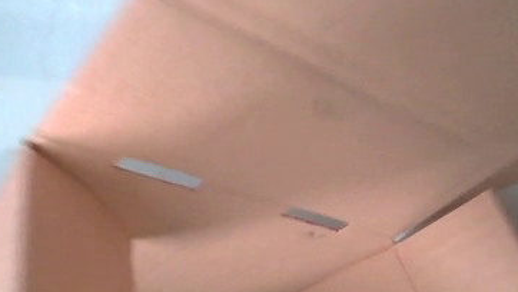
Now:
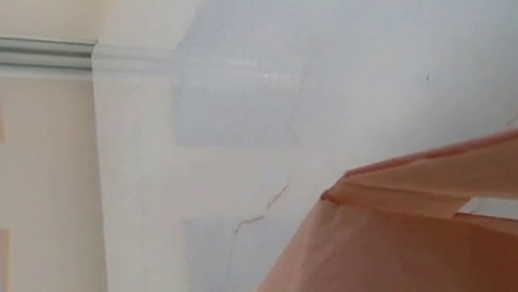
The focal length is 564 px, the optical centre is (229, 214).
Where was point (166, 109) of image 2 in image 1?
out of view
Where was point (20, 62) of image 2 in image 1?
out of view
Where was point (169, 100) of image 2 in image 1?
out of view
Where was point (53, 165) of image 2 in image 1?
out of view
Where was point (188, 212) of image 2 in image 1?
out of view
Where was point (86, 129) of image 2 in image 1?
out of view
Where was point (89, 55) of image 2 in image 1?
out of view
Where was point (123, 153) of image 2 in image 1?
out of view
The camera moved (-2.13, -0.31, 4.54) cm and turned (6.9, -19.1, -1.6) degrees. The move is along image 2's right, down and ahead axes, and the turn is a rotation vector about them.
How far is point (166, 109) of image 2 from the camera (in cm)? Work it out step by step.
Same point in image 1: out of view, so can't triangulate
Depth ≈ 45.7 cm
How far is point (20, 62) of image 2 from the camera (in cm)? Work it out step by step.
Same point in image 1: out of view, so can't triangulate
Depth ≈ 75.0 cm
